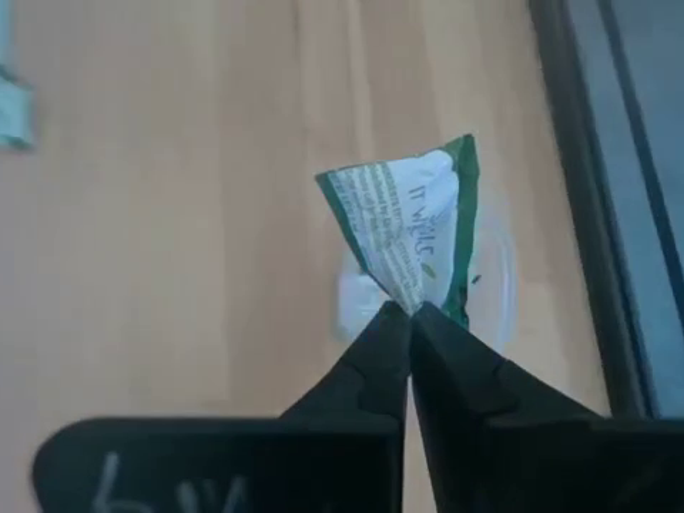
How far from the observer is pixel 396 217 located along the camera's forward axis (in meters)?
0.10

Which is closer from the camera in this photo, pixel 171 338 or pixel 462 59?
pixel 171 338

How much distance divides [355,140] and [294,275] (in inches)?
3.62

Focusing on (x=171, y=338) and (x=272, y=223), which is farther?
(x=272, y=223)

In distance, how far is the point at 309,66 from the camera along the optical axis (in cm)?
28.1

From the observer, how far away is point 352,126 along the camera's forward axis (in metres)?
0.28

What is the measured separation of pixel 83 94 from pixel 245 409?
179 millimetres

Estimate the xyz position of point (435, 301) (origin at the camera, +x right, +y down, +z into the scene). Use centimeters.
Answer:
(2.1, 1.0, 10.5)

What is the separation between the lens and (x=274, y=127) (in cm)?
26.5

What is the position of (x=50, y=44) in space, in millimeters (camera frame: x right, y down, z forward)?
(-148, -108, 237)

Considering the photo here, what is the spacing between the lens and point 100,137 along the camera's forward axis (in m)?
0.23

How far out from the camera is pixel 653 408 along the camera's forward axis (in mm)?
283

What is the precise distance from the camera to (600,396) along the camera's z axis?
29.5 centimetres

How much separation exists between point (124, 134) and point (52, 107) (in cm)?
3.5

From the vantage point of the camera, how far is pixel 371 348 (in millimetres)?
77

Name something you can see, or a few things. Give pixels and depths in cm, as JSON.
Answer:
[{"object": "green-and-white packet", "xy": [406, 230], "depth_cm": 10.5}]

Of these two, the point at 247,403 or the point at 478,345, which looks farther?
the point at 247,403

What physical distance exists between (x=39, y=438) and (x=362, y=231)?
7.34 inches
